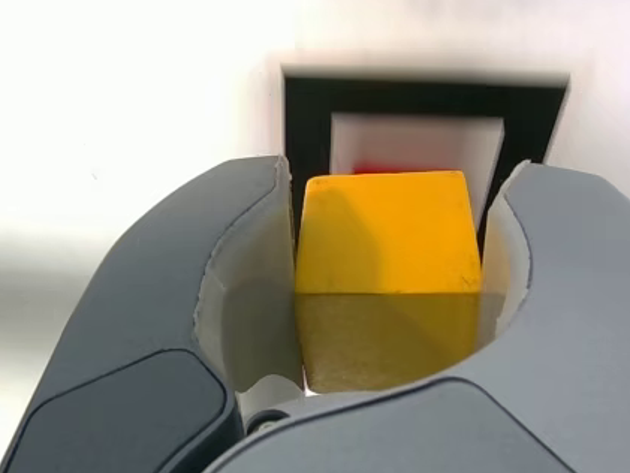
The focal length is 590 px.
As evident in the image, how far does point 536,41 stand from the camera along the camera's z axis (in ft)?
0.619

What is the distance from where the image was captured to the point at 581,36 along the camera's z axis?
18.7 cm

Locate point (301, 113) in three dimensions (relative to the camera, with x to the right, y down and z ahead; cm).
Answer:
(-0.5, -4.4, 20.9)

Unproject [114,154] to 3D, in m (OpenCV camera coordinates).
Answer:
(-0.078, -0.032, 0.224)

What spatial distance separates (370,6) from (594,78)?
0.262 feet

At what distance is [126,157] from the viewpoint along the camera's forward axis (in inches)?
8.85

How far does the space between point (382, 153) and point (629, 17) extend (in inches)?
3.53

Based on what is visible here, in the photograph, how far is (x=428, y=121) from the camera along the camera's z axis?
210mm

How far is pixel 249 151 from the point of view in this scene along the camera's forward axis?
0.726 feet

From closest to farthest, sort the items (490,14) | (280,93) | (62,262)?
(490,14) → (280,93) → (62,262)

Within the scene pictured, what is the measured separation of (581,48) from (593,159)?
4.6 cm

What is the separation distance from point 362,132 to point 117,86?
0.090 metres

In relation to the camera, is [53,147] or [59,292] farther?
[59,292]

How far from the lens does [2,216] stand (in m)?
0.247

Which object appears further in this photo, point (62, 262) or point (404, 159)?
point (62, 262)

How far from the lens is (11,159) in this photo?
0.227 meters

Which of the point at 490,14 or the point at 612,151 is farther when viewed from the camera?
the point at 612,151

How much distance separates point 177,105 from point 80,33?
4.0 cm

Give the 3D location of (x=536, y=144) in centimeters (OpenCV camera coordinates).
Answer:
(8.0, -3.4, 21.5)

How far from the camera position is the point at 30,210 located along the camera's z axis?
9.63 inches

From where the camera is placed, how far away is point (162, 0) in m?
0.183

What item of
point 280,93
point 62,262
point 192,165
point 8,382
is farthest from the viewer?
point 8,382
